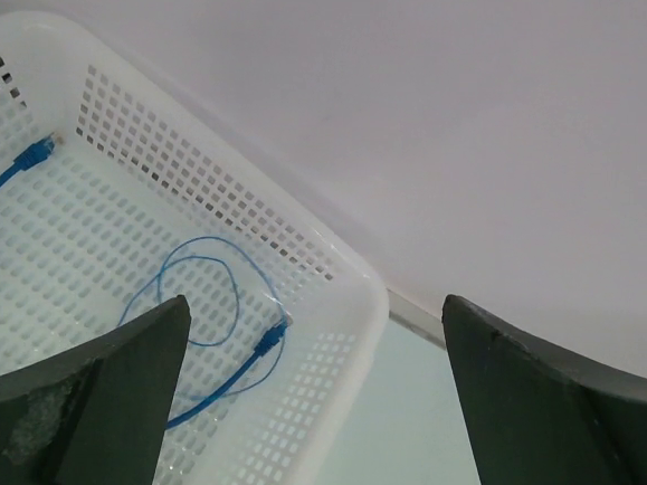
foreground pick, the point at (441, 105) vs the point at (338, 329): point at (441, 105)
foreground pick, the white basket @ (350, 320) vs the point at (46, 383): point at (46, 383)
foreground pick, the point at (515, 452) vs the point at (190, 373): point at (515, 452)
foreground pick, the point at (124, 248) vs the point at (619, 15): point at (619, 15)
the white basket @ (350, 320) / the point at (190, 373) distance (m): 0.141
